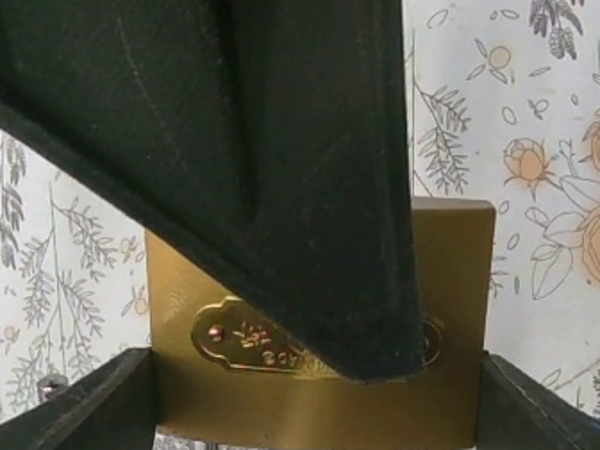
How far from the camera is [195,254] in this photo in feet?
0.334

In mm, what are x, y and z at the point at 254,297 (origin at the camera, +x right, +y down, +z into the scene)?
(-7, 11, 104)

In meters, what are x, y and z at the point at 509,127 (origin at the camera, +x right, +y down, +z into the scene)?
(0.091, -0.042, 0.305)

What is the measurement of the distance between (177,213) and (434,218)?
0.162ft

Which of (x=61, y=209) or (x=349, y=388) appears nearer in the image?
(x=349, y=388)

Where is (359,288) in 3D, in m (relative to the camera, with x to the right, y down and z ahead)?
(0.009, 0.009, 0.103)

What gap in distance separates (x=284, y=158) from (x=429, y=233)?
4.0 centimetres

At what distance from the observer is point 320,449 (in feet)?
0.449

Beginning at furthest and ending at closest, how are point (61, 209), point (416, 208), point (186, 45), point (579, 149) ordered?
point (61, 209) → point (579, 149) → point (416, 208) → point (186, 45)

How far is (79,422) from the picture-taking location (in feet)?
0.329

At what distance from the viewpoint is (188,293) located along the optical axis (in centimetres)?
13.4

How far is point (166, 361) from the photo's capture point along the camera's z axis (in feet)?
0.455

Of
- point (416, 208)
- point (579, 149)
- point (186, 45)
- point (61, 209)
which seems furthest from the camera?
point (61, 209)

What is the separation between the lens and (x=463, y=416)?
136mm

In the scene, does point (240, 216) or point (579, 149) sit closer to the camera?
point (240, 216)

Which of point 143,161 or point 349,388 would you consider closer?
point 143,161

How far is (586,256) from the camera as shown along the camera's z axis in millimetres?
290

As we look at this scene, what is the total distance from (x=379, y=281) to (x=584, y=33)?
0.236 metres

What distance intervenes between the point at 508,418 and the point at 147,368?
0.224 feet

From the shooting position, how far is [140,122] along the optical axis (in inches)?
3.83

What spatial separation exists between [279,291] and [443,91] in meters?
0.234

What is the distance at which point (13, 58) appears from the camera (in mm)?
95
